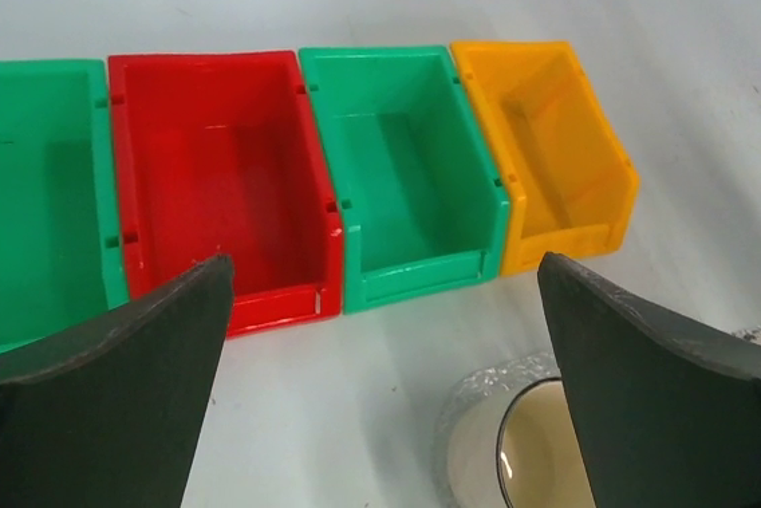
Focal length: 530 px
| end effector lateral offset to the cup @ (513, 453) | right by 3.3 inches |
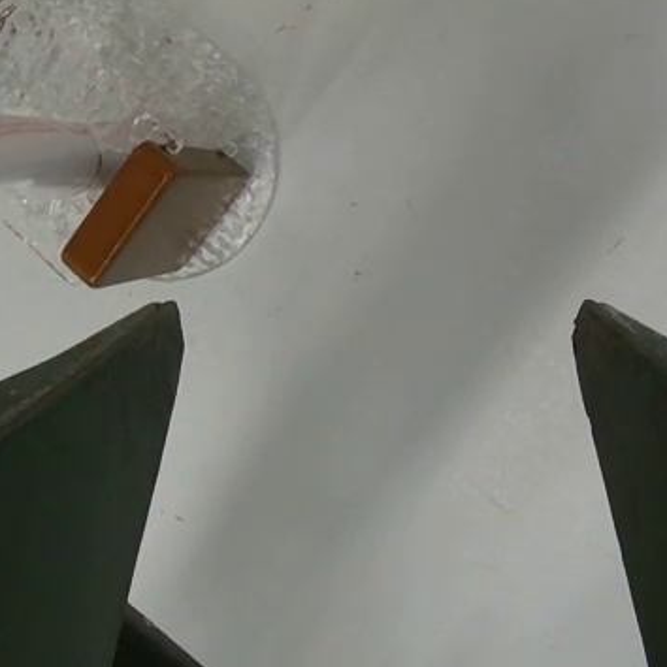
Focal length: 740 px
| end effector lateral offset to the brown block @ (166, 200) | left by 3.1 inches |
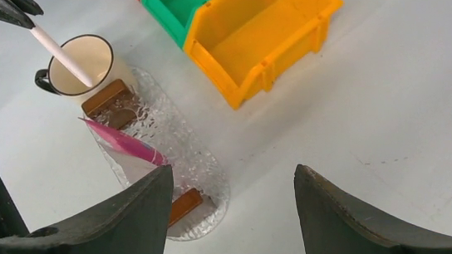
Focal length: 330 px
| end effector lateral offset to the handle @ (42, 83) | left by 10.1 inches |
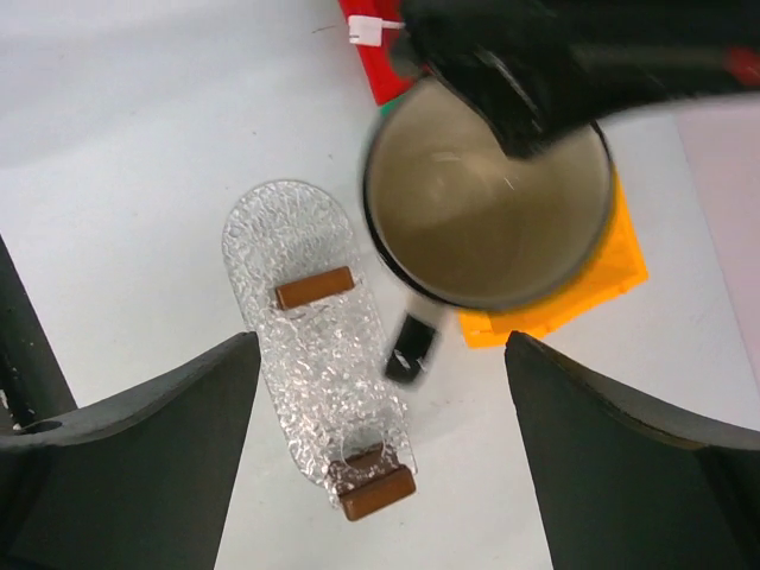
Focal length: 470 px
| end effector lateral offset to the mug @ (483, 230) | right by 1.6 inches |
